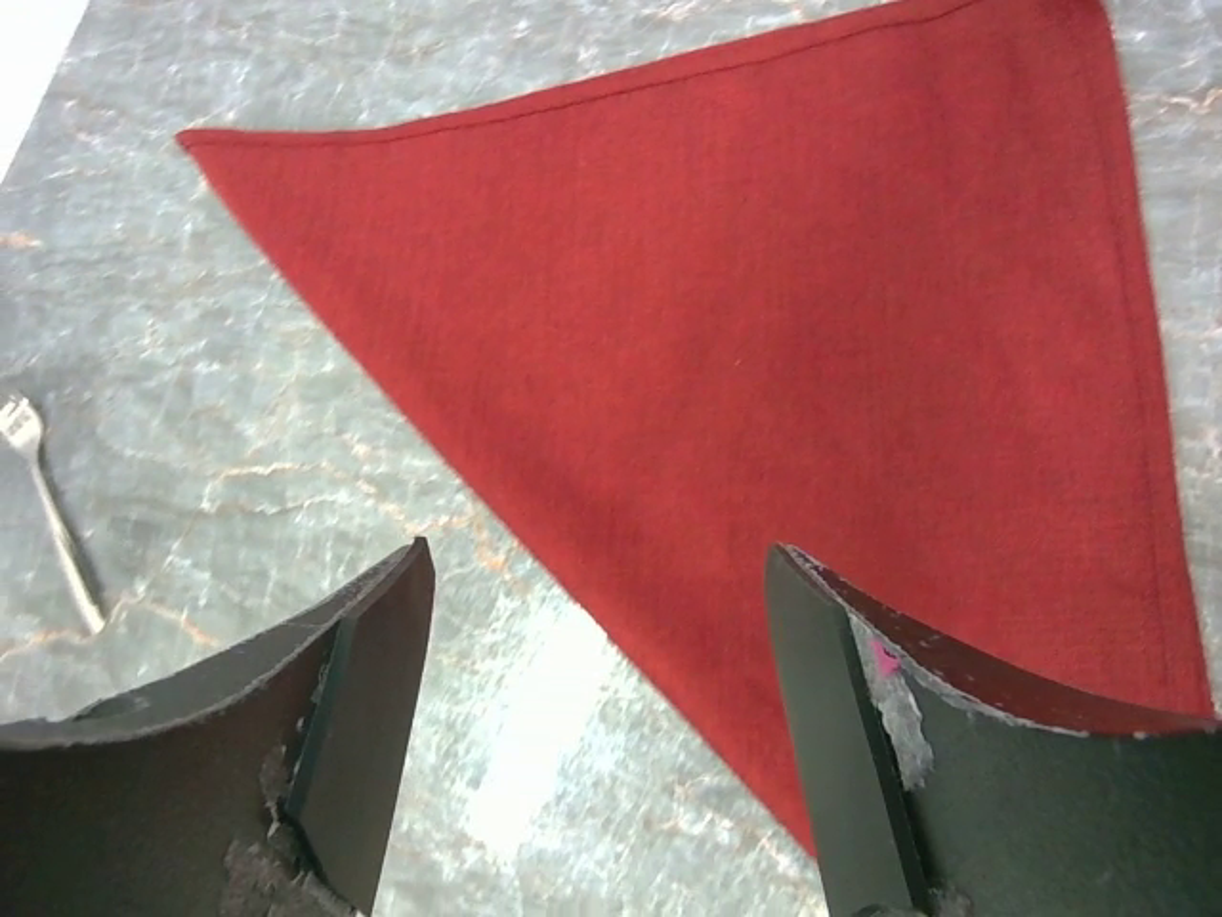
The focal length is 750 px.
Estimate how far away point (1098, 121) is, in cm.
29.8
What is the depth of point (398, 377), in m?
0.384
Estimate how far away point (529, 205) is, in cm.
37.7
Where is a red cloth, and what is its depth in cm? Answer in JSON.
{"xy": [804, 285], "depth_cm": 32.4}
